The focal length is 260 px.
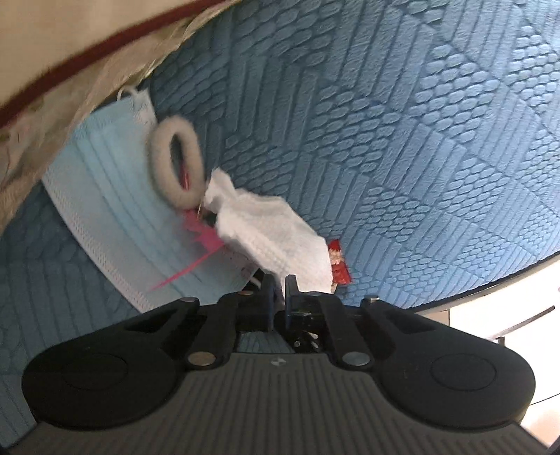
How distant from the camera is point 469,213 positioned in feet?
0.61

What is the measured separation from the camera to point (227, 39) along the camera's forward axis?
12.2 cm

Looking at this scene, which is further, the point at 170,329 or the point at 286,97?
the point at 286,97

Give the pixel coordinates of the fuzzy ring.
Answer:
(177, 161)

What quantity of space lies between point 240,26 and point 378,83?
0.286 ft

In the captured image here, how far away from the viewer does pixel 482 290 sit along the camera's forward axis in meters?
0.25

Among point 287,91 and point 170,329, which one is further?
point 287,91

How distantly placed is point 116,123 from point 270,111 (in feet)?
0.33

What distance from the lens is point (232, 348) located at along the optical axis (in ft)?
0.22

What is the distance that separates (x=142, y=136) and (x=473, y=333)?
58.7 centimetres

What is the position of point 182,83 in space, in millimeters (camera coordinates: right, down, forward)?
(-65, -90, 144)

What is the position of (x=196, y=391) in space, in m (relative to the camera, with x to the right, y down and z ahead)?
(-0.019, 0.038, 0.047)

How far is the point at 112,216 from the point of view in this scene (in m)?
0.13

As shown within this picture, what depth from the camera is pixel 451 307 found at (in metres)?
0.27

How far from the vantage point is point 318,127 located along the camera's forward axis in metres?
0.17

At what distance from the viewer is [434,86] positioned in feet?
0.42

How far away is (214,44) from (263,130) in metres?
0.07

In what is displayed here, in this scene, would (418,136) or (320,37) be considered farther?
(418,136)
